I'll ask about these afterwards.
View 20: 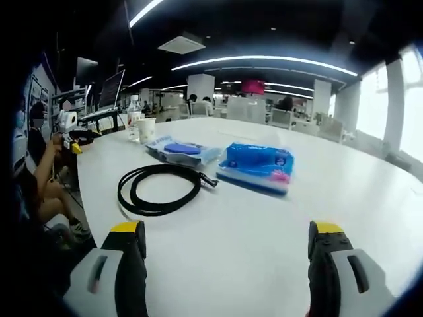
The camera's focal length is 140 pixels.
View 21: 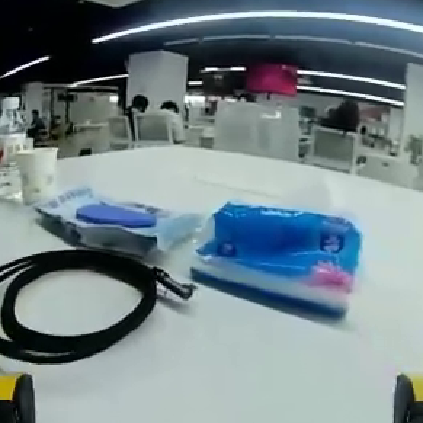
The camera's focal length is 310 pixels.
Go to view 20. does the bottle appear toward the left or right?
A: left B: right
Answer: A
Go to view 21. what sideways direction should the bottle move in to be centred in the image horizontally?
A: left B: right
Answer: B
